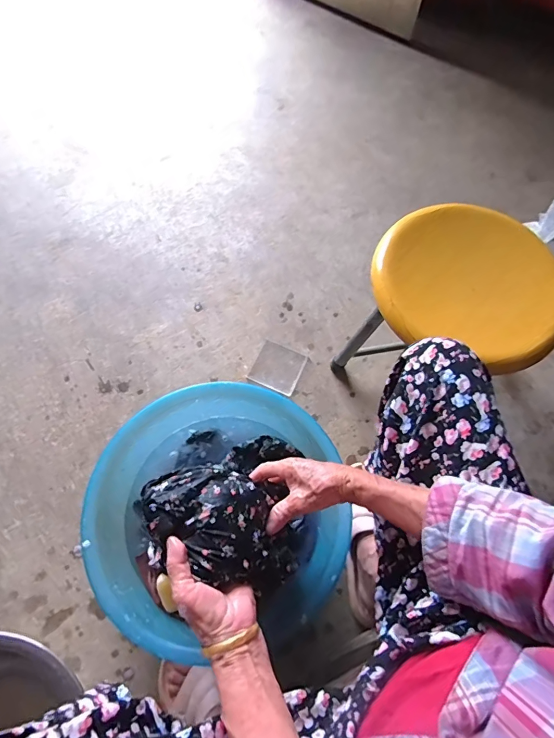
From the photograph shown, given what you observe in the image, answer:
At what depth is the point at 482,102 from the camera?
1270 millimetres

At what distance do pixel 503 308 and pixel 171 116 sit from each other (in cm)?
109.2

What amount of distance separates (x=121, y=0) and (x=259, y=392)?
1.778 metres

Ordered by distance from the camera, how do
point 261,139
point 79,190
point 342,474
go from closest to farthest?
point 342,474 < point 79,190 < point 261,139

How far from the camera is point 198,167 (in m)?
1.087

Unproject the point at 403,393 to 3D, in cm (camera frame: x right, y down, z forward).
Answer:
(15.4, 2.9, 49.2)

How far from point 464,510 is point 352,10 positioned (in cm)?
179.9

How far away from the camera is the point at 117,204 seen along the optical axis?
1.021 meters

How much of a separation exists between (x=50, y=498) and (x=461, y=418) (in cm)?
70.1

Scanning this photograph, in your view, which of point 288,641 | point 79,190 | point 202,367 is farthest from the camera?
point 79,190

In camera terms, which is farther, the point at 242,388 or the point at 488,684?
the point at 242,388

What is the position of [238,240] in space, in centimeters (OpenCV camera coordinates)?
(-9.3, -31.3, 98.5)

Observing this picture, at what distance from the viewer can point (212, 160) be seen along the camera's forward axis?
1.100 metres

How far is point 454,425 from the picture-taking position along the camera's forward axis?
1.454ft

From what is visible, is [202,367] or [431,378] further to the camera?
[202,367]

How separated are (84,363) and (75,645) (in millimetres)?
497

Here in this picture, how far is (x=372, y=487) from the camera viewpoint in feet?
1.422

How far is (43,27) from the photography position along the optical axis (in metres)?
1.398

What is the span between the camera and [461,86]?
1296mm

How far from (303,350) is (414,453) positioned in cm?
43.7

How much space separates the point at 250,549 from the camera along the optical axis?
42.8 cm

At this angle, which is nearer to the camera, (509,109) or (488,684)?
(488,684)

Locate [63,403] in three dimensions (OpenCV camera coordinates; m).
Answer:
(-0.425, 0.069, 0.804)
